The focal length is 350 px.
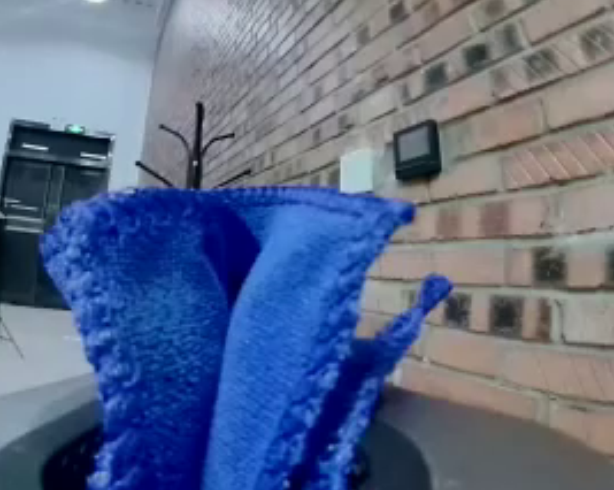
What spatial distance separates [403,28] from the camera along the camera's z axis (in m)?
0.59

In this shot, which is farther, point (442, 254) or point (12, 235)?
point (12, 235)

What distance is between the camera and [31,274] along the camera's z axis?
448.0 cm

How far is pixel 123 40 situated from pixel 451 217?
6.01 meters

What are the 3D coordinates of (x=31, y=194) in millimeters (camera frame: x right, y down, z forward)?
(-4254, -665, 4261)

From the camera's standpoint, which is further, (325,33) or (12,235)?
(12,235)

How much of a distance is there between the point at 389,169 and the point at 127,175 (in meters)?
5.21

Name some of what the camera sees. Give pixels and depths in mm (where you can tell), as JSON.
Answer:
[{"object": "panel", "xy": [415, 150], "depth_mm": 571}, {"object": "folded blue cloth", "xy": [217, 383]}]

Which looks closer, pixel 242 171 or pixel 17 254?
pixel 242 171

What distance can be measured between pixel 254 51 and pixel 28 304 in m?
5.71

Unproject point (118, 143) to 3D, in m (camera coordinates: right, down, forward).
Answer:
(-2.930, -1.550, 4.712)

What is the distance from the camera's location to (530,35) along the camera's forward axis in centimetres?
39.9

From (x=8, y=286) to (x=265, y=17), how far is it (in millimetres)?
5824

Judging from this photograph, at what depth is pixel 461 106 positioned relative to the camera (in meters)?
0.51

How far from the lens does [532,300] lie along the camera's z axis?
42.1cm

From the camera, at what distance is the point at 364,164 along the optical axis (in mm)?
686

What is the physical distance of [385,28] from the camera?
0.63 meters

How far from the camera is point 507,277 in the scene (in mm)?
451
